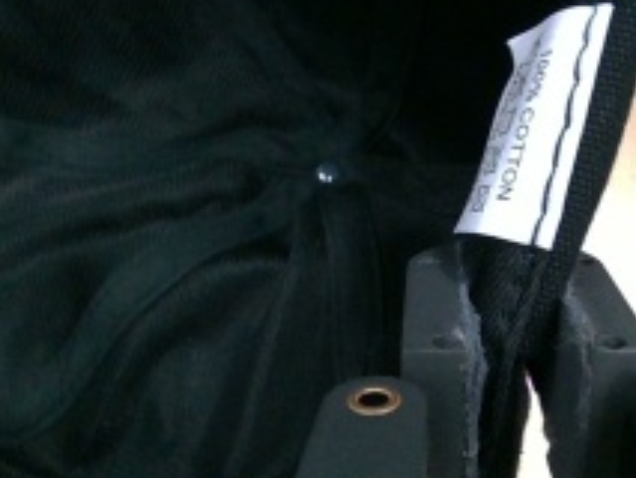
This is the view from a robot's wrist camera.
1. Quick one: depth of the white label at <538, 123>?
8.7 cm.
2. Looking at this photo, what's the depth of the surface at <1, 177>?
20.5 cm.
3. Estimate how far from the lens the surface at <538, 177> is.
8.5 cm.
